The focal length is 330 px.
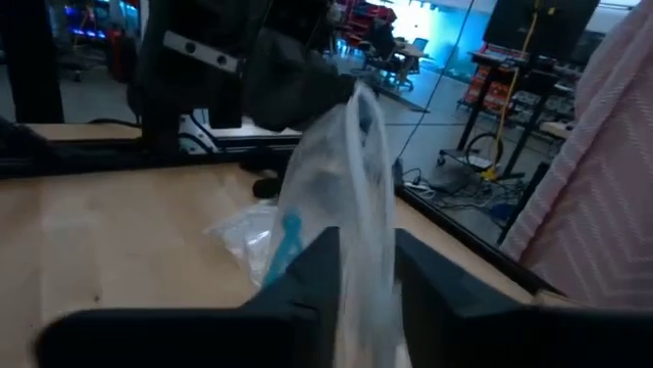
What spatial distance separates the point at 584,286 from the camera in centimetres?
91.2

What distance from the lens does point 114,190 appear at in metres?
0.443

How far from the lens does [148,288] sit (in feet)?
1.053

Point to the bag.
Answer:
(359,194)

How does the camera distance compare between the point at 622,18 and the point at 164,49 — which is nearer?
the point at 164,49

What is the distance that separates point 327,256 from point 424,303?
25 mm

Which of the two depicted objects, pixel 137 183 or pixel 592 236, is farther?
pixel 592 236

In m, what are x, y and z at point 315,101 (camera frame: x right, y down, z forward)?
(-0.008, -0.052, 0.208)

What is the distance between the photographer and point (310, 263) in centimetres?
7.8

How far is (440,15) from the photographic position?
200.50 inches

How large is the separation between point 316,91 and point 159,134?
1.283ft

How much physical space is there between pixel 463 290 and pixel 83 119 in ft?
9.152

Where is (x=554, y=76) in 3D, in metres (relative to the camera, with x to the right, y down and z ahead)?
(1.566, -0.759, 2.287)

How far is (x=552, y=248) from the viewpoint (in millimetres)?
951

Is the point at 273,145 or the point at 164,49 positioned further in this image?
the point at 273,145

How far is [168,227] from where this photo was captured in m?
0.404

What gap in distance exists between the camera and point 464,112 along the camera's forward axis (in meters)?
4.751

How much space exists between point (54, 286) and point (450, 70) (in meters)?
5.675
